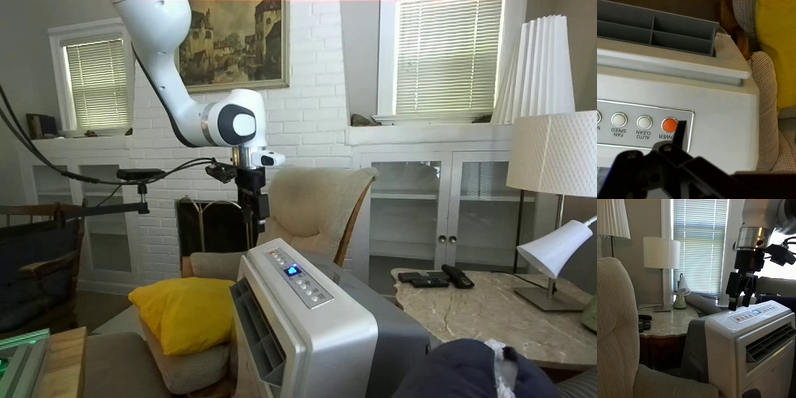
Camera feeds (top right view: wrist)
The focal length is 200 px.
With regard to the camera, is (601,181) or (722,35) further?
(722,35)

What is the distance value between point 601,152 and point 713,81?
14.5cm

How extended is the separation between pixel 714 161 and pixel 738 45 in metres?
0.311

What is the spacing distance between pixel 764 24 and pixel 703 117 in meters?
0.361

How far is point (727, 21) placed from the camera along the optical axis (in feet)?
2.090

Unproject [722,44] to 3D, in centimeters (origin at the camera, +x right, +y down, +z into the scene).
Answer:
(4.1, -8.6, 31.4)

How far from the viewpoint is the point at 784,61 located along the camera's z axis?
501 mm

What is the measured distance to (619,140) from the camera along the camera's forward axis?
221mm

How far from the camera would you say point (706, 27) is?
0.902 feet

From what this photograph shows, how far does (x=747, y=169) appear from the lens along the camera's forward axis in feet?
0.802

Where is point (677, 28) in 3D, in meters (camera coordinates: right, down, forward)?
(-0.026, -0.096, 0.275)

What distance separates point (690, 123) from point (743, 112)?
0.062m

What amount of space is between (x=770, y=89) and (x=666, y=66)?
316 millimetres

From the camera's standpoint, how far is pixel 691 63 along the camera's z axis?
0.219 m

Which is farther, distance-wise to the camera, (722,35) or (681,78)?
(722,35)

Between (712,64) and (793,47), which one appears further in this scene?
(793,47)

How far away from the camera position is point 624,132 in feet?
0.723

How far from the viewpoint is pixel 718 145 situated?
0.770 feet

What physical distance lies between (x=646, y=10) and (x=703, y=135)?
173 mm

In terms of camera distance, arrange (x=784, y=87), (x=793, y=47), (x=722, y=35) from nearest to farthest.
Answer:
(x=722, y=35) < (x=793, y=47) < (x=784, y=87)

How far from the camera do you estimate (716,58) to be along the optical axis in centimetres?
24.5

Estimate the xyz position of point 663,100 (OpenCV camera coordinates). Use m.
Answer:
(-0.035, 0.001, 0.217)

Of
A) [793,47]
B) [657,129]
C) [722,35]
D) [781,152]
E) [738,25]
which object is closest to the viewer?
[657,129]
